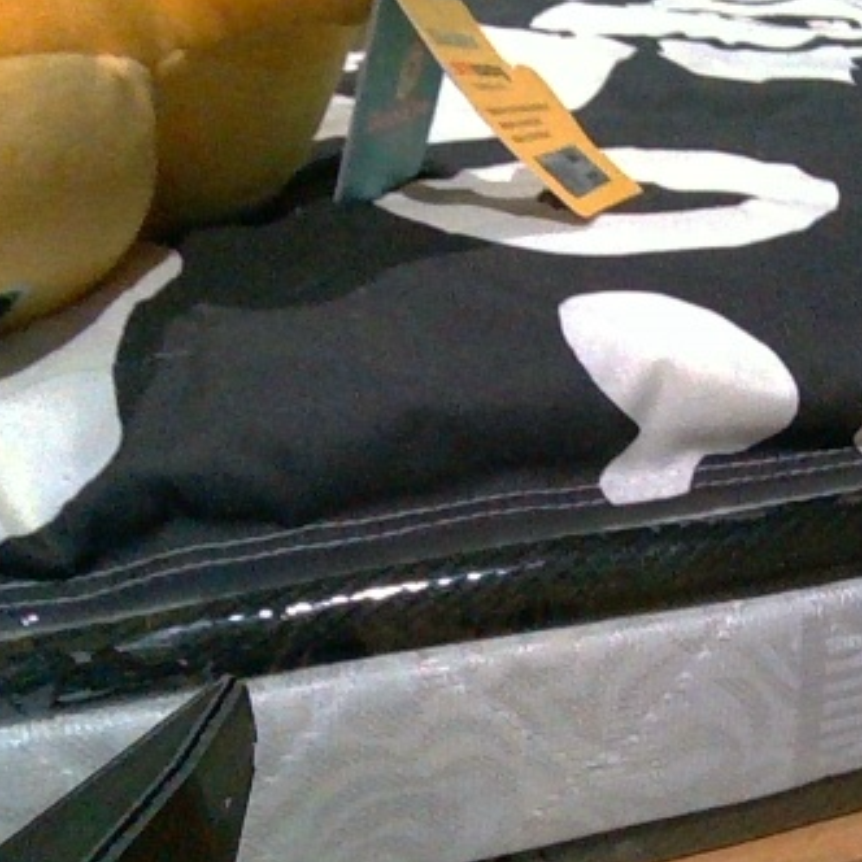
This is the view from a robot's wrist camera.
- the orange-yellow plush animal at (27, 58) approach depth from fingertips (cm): 11
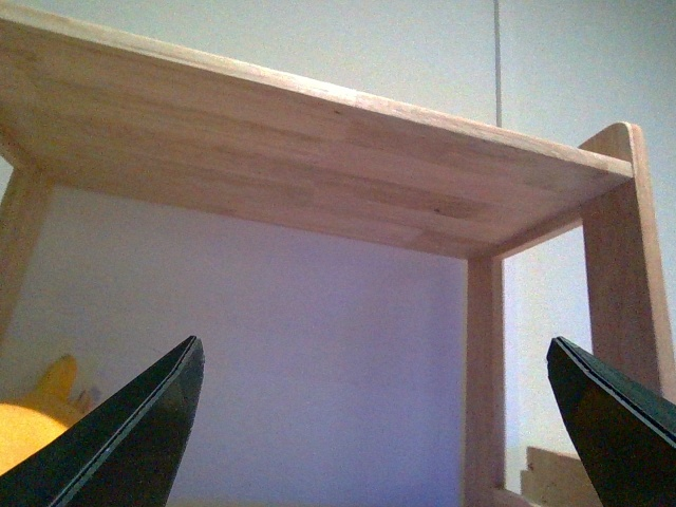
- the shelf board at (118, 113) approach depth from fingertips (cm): 30
